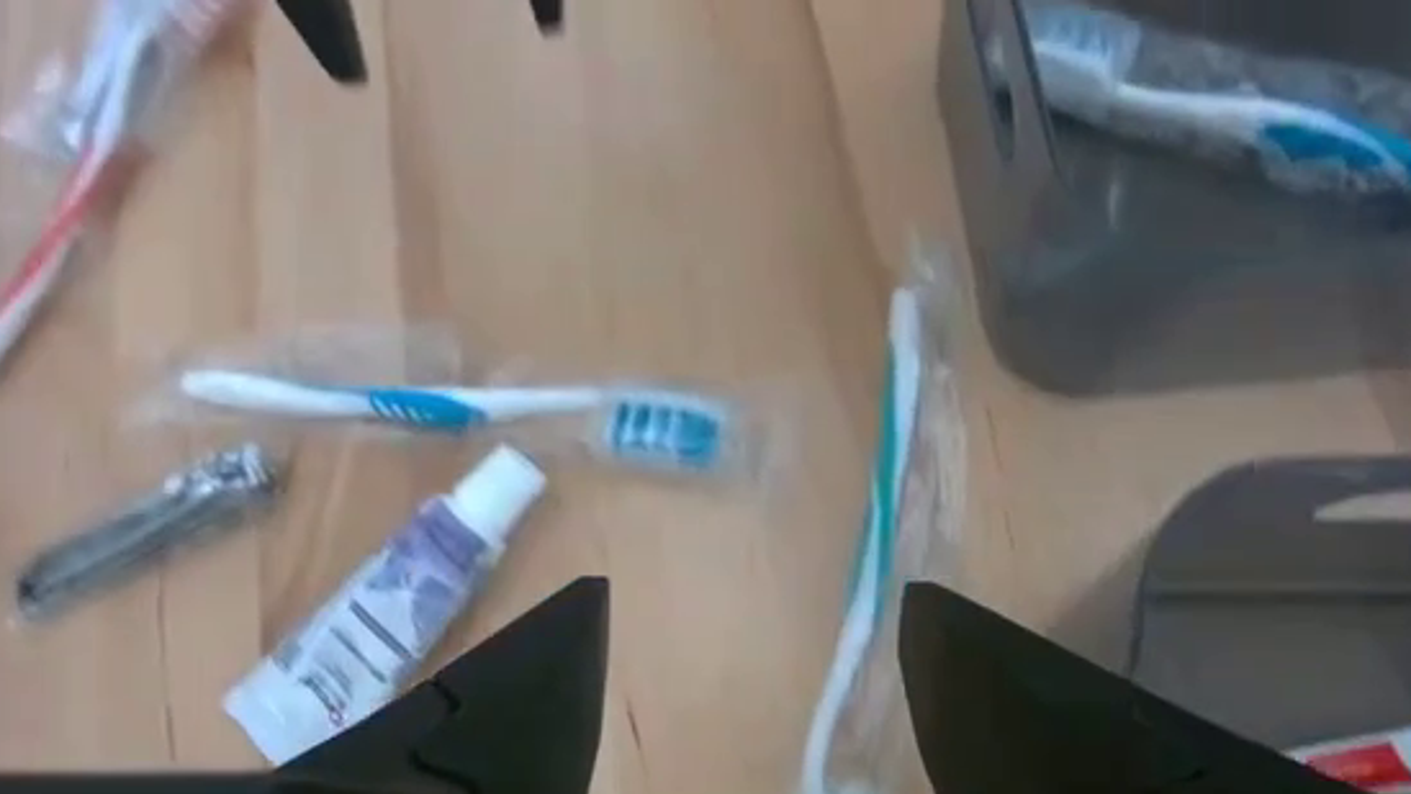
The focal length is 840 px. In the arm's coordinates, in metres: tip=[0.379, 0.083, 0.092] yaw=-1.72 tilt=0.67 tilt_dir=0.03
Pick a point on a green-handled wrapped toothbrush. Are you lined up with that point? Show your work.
Green-handled wrapped toothbrush: pixel (864, 617)
Spot straight below the gripper: (792, 667)
Gap right in the picture ≈ 0.018 m
Gap up in the picture ≈ 0.011 m
Picture right, in the arm's axes = (cos(yaw), sin(yaw)) = (cos(-1.72), sin(-1.72)) = (-0.149, -0.989)
Picture up, in the arm's axes = (-sin(yaw), cos(yaw)) = (0.989, -0.149)
Move = gap right * picture right + gap up * picture up = 0.018 * (-0.149, -0.989) + 0.011 * (0.989, -0.149) = (0.008, -0.019) m
Goal = tip + move = (0.379, 0.083) + (0.008, -0.019) = (0.387, 0.064) m
Length of the move = sqrt(0.008^2 + (-0.019)^2) = 0.021 m
Lined up (within 0.02 m)? 0.021 >= 0.02, so no
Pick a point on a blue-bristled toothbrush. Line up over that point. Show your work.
Blue-bristled toothbrush: pixel (443, 407)
Spot straight below the gripper: (792, 667)
Gap right in the picture ≈ -0.091 m
Gap up in the picture ≈ 0.068 m
Picture right, in the arm's axes = (cos(yaw), sin(yaw)) = (cos(-1.72), sin(-1.72)) = (-0.149, -0.989)
Picture up, in the arm's axes = (-sin(yaw), cos(yaw)) = (0.989, -0.149)
Move = gap right * picture right + gap up * picture up = -0.091 * (-0.149, -0.989) + 0.068 * (0.989, -0.149) = (0.081, 0.080) m
Goal = tip + move = (0.379, 0.083) + (0.081, 0.080) = (0.460, 0.163) m
Length of the move = sqrt(0.081^2 + 0.080^2) = 0.114 m
Lined up to begin with (within 0.02 m)? 0.114 >= 0.02, so no
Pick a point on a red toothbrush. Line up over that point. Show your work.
Red toothbrush: pixel (70, 194)
Spot straight below the gripper: (792, 667)
Gap right in the picture ≈ -0.228 m
Gap up in the picture ≈ 0.148 m
Picture right, in the arm's axes = (cos(yaw), sin(yaw)) = (cos(-1.72), sin(-1.72)) = (-0.149, -0.989)
Picture up, in the arm's axes = (-sin(yaw), cos(yaw)) = (0.989, -0.149)
Move = gap right * picture right + gap up * picture up = -0.228 * (-0.149, -0.989) + 0.148 * (0.989, -0.149) = (0.180, 0.203) m
Goal = tip + move = (0.379, 0.083) + (0.180, 0.203) = (0.559, 0.286) m
Length of the move = sqrt(0.180^2 + 0.203^2) = 0.271 m
Lined up to begin with (within 0.02 m)? 0.271 >= 0.02, so no
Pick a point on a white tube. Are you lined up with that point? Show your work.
White tube: pixel (379, 617)
Spot straight below the gripper: (792, 667)
Gap right in the picture ≈ -0.101 m
Gap up in the picture ≈ 0.011 m
Picture right, in the arm's axes = (cos(yaw), sin(yaw)) = (cos(-1.72), sin(-1.72)) = (-0.149, -0.989)
Picture up, in the arm's axes = (-sin(yaw), cos(yaw)) = (0.989, -0.149)
Move = gap right * picture right + gap up * picture up = -0.101 * (-0.149, -0.989) + 0.011 * (0.989, -0.149) = (0.026, 0.098) m
Goal = tip + move = (0.379, 0.083) + (0.026, 0.098) = (0.405, 0.181) m
Length of the move = sqrt(0.026^2 + 0.098^2) = 0.101 m
Lined up (within 0.02 m)? 0.101 >= 0.02, so no
